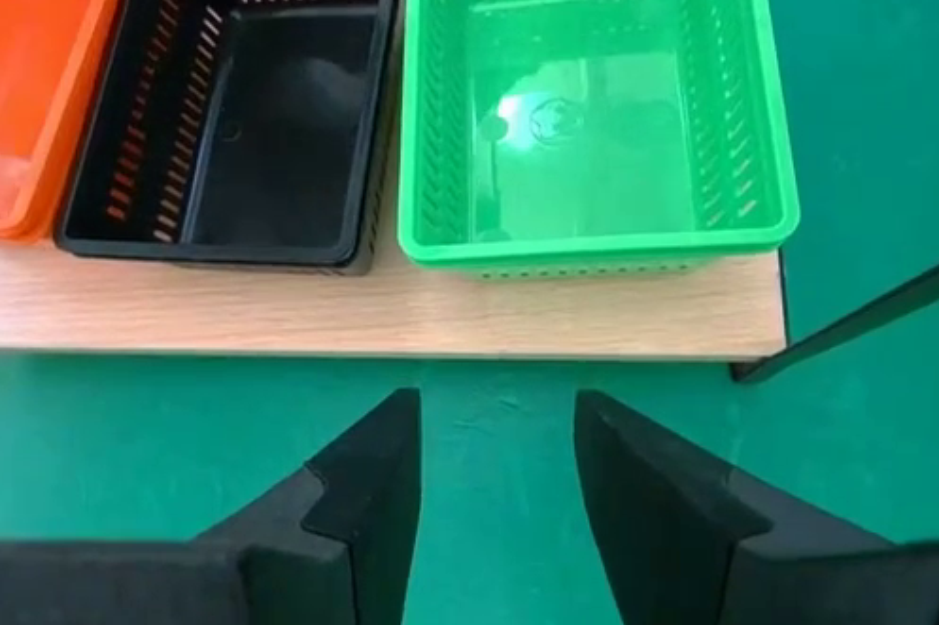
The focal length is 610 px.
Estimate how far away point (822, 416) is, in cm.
24.7
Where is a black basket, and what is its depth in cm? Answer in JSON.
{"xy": [231, 174], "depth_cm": 27.8}
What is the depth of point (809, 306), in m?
0.258
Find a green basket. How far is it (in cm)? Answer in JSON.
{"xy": [596, 146], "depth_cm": 24.3}
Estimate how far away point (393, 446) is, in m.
0.082
